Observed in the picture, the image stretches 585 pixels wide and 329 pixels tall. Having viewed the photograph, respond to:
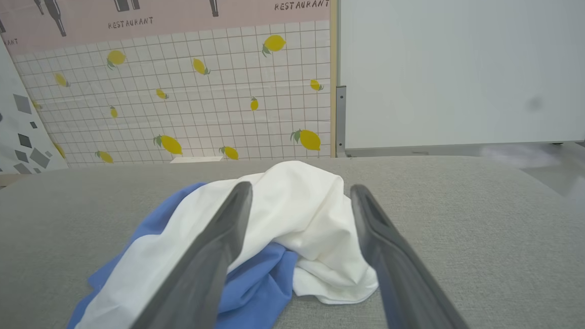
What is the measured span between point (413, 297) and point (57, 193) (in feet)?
1.945

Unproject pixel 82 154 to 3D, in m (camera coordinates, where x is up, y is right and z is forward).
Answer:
(0.045, -0.951, 1.113)

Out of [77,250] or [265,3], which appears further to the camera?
[265,3]

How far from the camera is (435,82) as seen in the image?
976mm

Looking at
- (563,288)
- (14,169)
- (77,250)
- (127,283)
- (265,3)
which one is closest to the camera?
(127,283)

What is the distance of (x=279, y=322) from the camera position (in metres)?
0.215

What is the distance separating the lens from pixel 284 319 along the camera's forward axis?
21.7cm

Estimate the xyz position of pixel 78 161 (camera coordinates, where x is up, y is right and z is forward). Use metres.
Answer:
(0.013, -0.978, 1.118)

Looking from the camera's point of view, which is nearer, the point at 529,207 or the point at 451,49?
the point at 529,207

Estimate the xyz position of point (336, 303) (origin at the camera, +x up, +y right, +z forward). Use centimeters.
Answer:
(-12.6, 4.0, 22.4)

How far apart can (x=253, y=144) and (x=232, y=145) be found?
0.092 meters

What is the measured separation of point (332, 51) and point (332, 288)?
0.791 meters

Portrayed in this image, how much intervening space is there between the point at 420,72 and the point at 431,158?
653 mm

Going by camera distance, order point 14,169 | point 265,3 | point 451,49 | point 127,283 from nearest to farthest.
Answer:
point 127,283
point 265,3
point 451,49
point 14,169

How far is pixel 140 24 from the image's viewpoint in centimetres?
84.7

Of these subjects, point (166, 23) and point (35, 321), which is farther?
point (166, 23)

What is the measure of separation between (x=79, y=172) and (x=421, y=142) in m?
1.186

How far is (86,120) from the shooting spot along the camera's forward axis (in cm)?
103.0

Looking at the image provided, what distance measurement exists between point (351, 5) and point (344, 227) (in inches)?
35.65

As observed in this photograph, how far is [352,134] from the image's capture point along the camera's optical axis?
110.6 centimetres

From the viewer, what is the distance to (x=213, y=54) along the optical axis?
0.880m

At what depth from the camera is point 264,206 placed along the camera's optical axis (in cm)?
25.8

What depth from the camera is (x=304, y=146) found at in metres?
1.009
